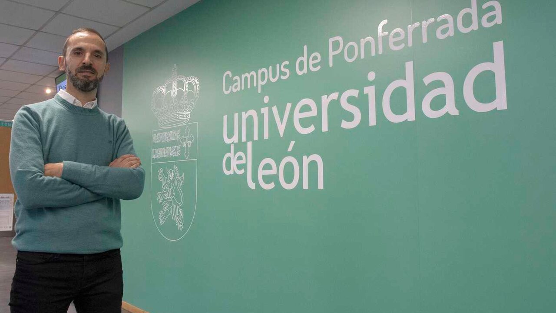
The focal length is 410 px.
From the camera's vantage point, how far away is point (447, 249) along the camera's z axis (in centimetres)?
188

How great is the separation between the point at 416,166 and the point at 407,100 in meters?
0.33

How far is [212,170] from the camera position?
3.19 metres

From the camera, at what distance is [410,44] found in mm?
2057

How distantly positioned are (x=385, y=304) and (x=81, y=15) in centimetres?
350

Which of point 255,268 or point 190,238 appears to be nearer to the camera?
point 255,268

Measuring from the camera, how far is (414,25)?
2.05 metres

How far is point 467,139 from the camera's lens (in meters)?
1.85

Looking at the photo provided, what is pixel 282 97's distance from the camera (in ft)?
8.77

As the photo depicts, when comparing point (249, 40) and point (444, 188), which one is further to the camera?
point (249, 40)

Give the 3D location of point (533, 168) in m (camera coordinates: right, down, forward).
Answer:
(1.03, 0.05, 1.67)

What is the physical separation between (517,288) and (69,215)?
174 centimetres

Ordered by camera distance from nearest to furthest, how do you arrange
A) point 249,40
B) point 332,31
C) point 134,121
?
1. point 332,31
2. point 249,40
3. point 134,121

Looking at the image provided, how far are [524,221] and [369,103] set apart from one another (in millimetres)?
920

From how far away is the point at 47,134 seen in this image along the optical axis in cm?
144

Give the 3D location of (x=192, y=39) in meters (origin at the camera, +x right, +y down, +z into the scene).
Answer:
(-0.73, -0.99, 3.50)

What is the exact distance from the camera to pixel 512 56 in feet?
5.71

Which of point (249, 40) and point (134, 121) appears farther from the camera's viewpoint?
point (134, 121)

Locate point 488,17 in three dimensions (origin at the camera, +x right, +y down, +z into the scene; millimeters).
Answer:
(927, -610, 1815)

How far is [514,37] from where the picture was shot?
1739 mm

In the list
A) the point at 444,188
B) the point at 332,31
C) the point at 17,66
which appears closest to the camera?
the point at 444,188

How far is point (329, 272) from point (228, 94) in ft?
4.91

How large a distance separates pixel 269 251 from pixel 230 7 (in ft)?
6.06
